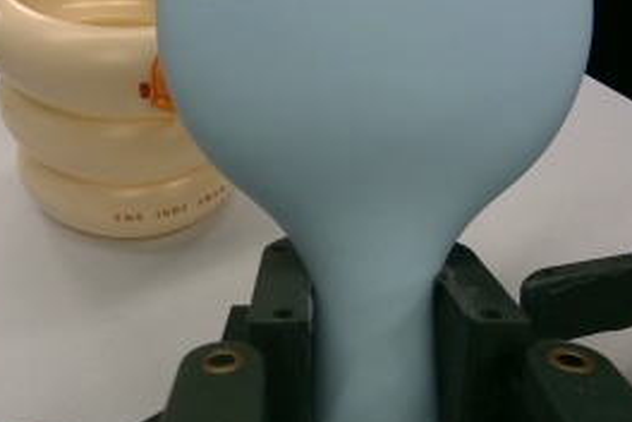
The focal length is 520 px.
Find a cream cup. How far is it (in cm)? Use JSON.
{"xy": [142, 212], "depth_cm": 22.6}
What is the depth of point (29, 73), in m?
0.181
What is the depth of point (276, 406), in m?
0.079
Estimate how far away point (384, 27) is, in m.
0.076
